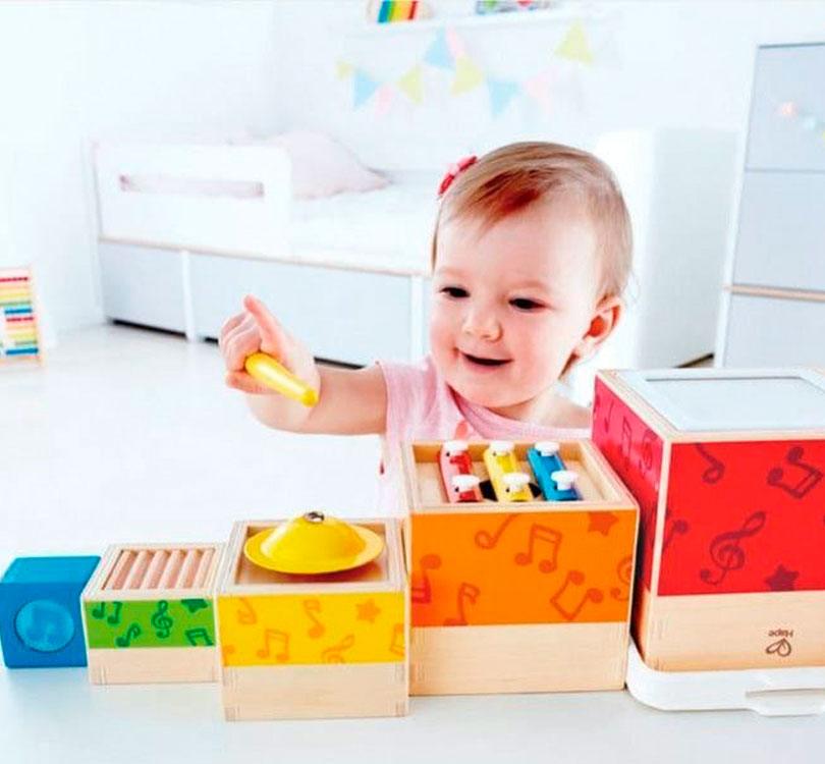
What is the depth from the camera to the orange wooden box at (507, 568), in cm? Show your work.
Edges: (562, 442), (561, 692)
Real size across the view ≈ 13.5 cm
Size in pixels = sqrt((562 - 561)^2 + (692 - 442)^2) = 250 px
Focal length ≈ 920 px
Depth = focal length * real size / size in pixels = 920 * 13.5 / 250 = 49.7 cm
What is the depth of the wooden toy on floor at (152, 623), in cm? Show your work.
Edges: (82, 614), (214, 614)
Real size across the view ≈ 7.5 cm
Size in pixels = 214 - 82 = 132 px
Depth = focal length * real size / size in pixels = 920 * 7.5 / 132 = 52.3 cm
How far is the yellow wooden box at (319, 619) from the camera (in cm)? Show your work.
Edges: (275, 523), (275, 719)
Real size across the view ≈ 10.2 cm
Size in pixels = 719 - 523 = 196 px
Depth = focal length * real size / size in pixels = 920 * 10.2 / 196 = 47.9 cm
